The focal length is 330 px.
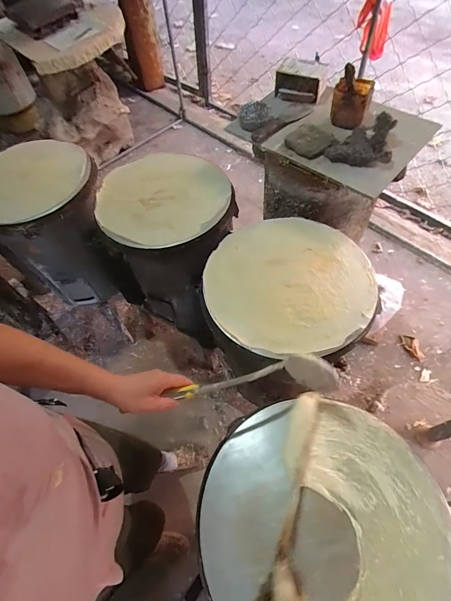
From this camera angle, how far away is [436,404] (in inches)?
52.65

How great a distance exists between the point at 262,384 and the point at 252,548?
1.980ft

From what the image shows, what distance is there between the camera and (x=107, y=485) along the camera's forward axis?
412 mm

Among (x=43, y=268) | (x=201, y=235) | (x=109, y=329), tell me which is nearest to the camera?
(x=201, y=235)

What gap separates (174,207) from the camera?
957 mm

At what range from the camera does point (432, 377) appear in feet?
4.687

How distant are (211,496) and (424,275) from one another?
1637 mm

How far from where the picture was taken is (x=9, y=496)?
0.276 meters

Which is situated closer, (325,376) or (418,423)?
(325,376)

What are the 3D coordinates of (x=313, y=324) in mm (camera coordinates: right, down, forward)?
(189, 51, 710)

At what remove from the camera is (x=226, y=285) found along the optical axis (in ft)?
2.589

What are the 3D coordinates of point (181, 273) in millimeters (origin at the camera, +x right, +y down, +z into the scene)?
(-127, -79, 951)

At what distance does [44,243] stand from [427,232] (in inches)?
76.90

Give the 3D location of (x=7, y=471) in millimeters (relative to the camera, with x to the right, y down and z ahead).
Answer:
(-182, 143, 277)

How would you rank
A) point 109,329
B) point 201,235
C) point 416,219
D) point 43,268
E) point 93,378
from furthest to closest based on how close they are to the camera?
point 416,219 > point 109,329 > point 43,268 > point 201,235 > point 93,378

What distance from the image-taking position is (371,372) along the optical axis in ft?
4.842

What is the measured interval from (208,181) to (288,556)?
907mm

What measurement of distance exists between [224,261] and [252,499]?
51.3 cm

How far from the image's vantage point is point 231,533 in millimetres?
538

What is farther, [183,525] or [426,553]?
[183,525]

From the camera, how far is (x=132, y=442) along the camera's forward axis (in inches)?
36.47

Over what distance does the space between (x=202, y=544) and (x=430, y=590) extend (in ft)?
1.116
